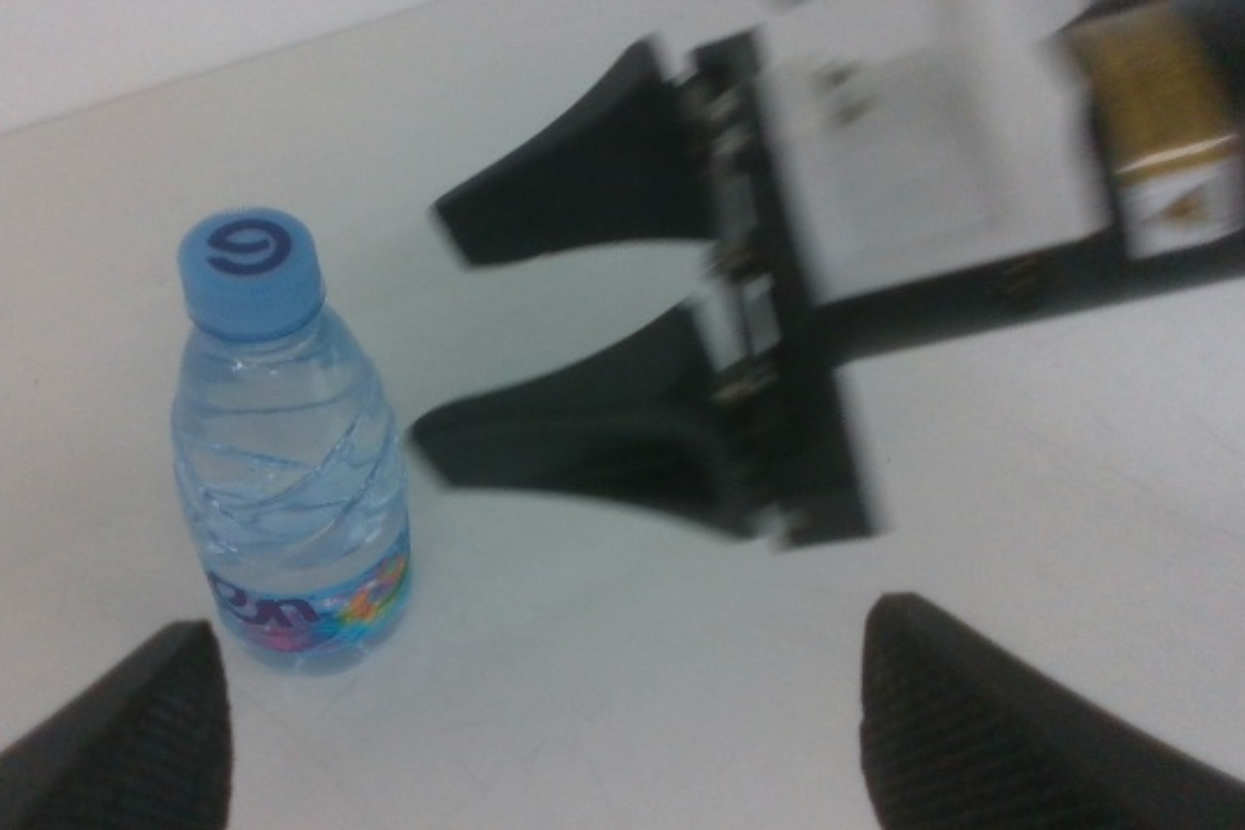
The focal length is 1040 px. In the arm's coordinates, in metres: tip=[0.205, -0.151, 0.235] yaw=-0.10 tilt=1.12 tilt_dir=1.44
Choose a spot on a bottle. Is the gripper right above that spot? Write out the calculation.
Bottle: at (287, 453)
Where the gripper would land: below the image
Offset right in the image ≈ -0.058 m
Offset up in the image ≈ 0.118 m
Image right, in the arm's axes = (cos(yaw), sin(yaw)) = (cos(-0.10), sin(-0.10)) = (0.995, -0.100)
Image up, in the arm's axes = (-sin(yaw), cos(yaw)) = (0.100, 0.995)
Move = offset right * image right + offset up * image up = -0.058 * (0.995, -0.100) + 0.118 * (0.100, 0.995) = (-0.046, 0.123) m
New position = tip + move = (0.205, -0.151) + (-0.046, 0.123) = (0.159, -0.028) m
Distance to move = sqrt((-0.046)^2 + 0.123^2) = 0.131 m
Lined up (within 0.02 m)? 0.131 >= 0.02, so no
